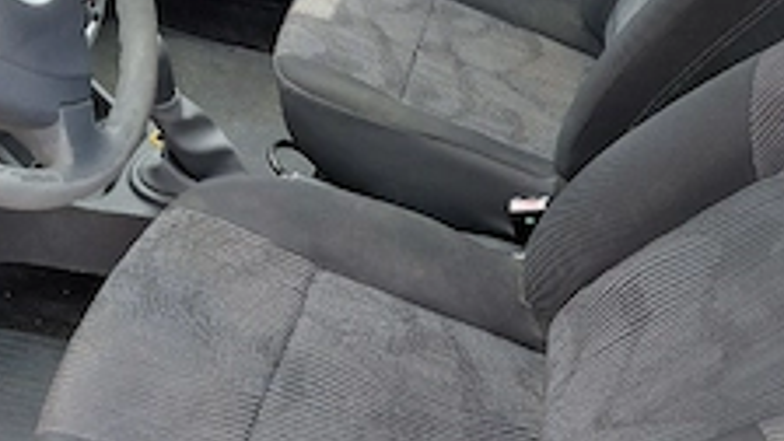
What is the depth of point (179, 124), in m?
1.170
